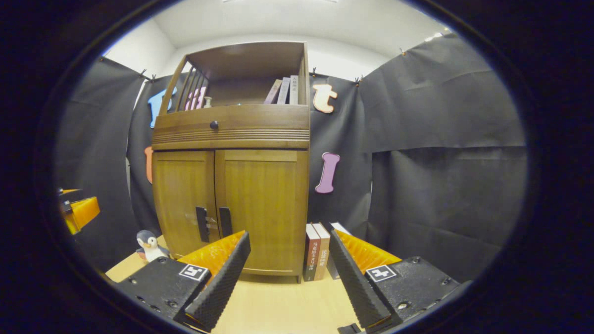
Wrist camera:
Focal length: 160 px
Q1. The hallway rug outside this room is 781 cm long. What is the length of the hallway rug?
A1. 781 cm

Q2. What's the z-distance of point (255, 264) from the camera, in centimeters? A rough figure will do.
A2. 46 centimetres

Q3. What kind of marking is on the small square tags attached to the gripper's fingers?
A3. The tags carry a black and white pattern, like a printed marker.

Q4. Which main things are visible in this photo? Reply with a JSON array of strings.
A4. ["wooden cabinet", "books", "penguin figure", "decorative letters", "black curtains", "gripper fingers"]

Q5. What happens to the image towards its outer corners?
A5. They go dark, almost black.

